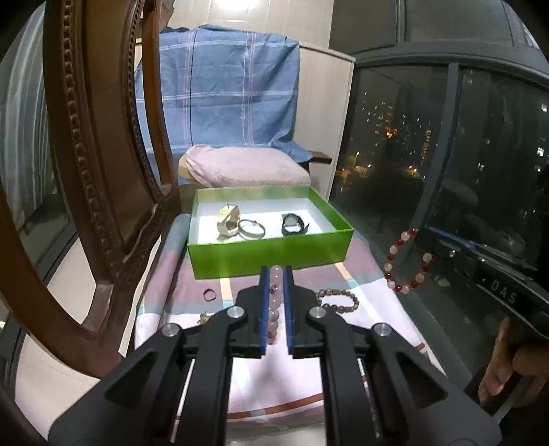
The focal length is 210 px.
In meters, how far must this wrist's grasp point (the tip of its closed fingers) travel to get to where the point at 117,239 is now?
0.19

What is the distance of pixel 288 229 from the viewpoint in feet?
1.50

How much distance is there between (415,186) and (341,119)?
2.228 ft

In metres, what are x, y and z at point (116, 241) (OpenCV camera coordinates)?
(-0.177, 0.026, 0.188)

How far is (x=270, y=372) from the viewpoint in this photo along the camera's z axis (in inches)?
7.76

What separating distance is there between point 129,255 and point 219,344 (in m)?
0.21

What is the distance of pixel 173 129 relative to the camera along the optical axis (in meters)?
0.91

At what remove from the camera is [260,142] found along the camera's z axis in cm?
110.7

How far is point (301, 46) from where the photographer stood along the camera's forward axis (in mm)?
907

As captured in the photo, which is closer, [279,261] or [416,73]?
[279,261]

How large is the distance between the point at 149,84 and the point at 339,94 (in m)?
1.17

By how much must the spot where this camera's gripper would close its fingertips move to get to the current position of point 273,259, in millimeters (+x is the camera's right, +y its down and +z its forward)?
(0, 32, 202)

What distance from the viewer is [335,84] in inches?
41.98

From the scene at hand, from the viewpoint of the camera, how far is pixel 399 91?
763 millimetres

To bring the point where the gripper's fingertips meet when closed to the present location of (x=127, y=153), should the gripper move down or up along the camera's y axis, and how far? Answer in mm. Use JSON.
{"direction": "up", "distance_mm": 123}

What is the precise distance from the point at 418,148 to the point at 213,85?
103.9 centimetres

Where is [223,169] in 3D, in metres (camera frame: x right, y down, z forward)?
(-0.136, -0.133, 0.551)

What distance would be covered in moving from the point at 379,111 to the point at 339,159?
0.46 m

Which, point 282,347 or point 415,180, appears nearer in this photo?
point 282,347

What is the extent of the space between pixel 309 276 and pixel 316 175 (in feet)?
3.66

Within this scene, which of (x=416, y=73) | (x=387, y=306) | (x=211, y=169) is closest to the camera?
(x=387, y=306)

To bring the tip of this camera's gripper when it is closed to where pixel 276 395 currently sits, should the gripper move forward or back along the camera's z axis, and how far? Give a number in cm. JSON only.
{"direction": "forward", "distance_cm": 4.0}

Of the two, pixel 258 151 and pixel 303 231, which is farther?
pixel 258 151

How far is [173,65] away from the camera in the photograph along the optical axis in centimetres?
78.8

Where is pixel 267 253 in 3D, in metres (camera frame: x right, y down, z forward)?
(-0.010, 0.054, 0.321)

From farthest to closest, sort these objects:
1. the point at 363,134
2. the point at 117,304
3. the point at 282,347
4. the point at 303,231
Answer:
the point at 363,134 > the point at 303,231 > the point at 282,347 > the point at 117,304

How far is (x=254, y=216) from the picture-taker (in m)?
0.49
